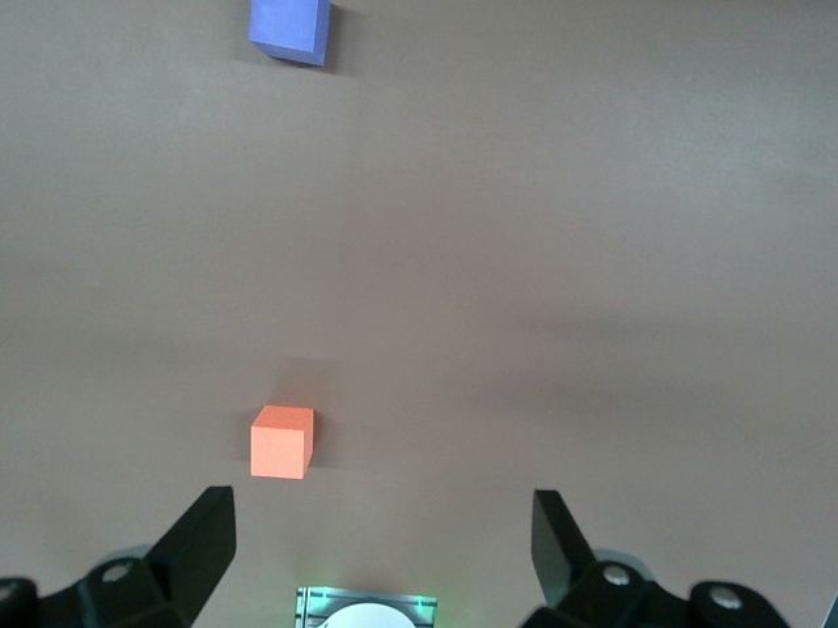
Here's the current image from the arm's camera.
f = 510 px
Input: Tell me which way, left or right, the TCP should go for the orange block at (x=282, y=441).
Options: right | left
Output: left
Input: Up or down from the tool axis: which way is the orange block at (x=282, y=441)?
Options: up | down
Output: down
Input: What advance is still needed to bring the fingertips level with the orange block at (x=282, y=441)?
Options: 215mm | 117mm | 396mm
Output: 396mm
